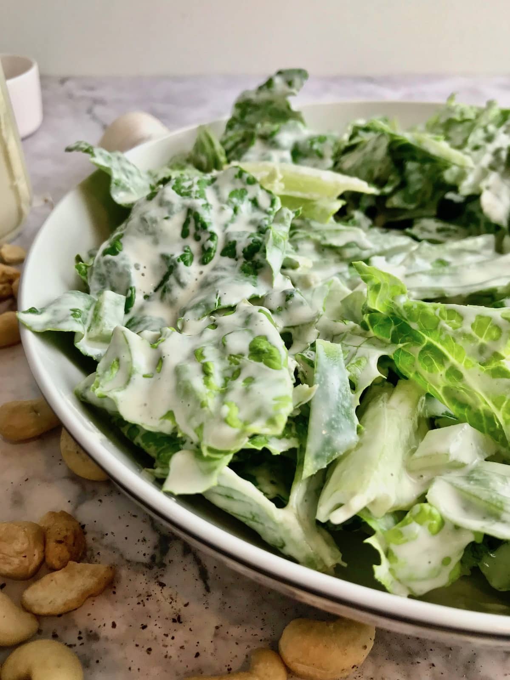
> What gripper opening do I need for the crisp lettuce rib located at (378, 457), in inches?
Just about 0.9 inches.
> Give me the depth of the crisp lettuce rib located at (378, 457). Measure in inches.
It's 10.2 inches away.
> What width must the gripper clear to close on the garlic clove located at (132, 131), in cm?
Around 1.6 centimeters across.
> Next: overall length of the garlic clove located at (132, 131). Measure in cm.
Best guess, 3.2 centimeters.
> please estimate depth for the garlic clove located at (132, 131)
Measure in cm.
It's about 46.0 centimeters away.
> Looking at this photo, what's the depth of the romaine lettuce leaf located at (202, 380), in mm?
Depth: 261 millimeters.
